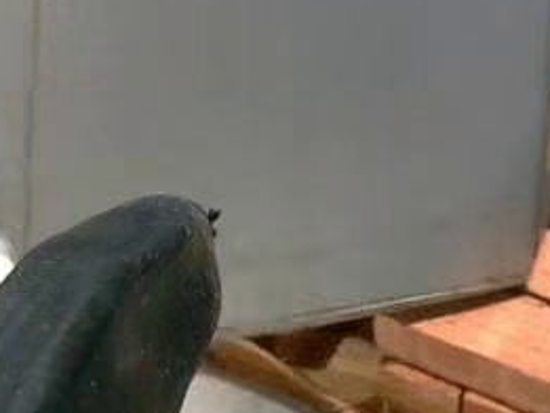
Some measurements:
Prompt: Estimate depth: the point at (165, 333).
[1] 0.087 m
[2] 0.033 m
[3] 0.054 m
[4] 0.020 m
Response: 1

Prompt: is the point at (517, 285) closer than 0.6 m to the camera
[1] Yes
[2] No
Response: 2

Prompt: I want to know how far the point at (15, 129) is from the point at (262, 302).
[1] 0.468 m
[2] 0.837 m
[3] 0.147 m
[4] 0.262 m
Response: 4

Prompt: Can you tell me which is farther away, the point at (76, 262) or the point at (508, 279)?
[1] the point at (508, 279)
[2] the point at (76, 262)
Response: 1

